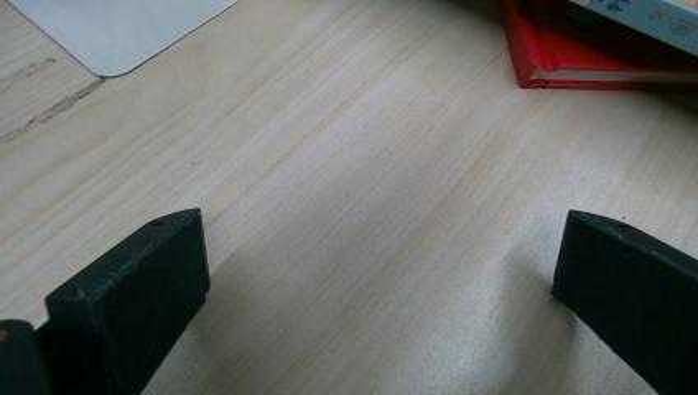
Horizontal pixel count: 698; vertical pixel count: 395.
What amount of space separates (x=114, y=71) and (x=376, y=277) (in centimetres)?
12.1

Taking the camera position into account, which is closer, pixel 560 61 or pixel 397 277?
pixel 397 277

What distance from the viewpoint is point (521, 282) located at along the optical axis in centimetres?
9.7

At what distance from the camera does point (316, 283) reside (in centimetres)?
9.7

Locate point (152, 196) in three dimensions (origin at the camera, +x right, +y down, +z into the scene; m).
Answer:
(-0.060, 0.000, 0.108)

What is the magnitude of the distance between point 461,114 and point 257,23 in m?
0.089

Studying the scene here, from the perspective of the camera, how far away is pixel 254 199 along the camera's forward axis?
0.355 ft

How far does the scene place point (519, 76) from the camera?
5.11 inches

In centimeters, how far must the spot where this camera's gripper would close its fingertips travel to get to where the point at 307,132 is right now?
3.8

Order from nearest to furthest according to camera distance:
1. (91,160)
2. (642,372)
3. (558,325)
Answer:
(642,372), (558,325), (91,160)

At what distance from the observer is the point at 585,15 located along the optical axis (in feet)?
0.426

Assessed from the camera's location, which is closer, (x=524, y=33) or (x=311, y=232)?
(x=311, y=232)

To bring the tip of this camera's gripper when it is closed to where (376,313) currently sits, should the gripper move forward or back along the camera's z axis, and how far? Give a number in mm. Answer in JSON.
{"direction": "back", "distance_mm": 20}

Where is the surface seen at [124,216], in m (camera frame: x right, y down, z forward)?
(-0.067, 0.006, 0.106)

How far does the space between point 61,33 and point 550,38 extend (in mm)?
186

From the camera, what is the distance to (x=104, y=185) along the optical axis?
0.110 metres

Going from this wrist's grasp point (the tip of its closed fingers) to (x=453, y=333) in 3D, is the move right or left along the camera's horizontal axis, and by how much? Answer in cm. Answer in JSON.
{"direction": "right", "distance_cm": 1.7}

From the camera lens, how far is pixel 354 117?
4.81 inches

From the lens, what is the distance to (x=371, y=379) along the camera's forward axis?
86mm

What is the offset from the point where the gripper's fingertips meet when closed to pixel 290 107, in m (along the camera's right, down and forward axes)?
(-0.030, -0.039, 0.011)

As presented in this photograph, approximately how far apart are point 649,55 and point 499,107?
5.5 cm

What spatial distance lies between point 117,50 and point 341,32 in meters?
0.086

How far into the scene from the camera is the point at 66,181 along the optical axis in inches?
4.35

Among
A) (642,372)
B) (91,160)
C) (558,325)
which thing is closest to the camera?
(642,372)

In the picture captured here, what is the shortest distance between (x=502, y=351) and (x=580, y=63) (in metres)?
0.099

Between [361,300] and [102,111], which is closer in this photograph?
[361,300]

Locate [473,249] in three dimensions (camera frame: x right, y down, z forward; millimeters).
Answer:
(35, 15, 101)
